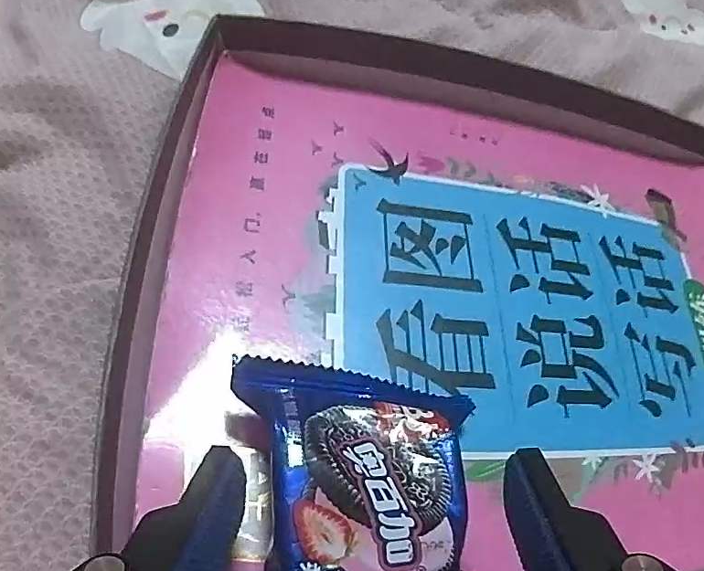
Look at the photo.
Where along the depth axis is the tray seen at (173, 200), counting from the camera?
18.4 centimetres
Distance from the blue cookie pack seen at (369, 502) to the spot at (221, 158)?
13.8 centimetres
Need depth of the spot at (479, 322) from the camera.
19.5 centimetres
Depth comparison between the spot at (398, 278) and the blue cookie pack seen at (369, 502): which is farther?
The spot at (398, 278)
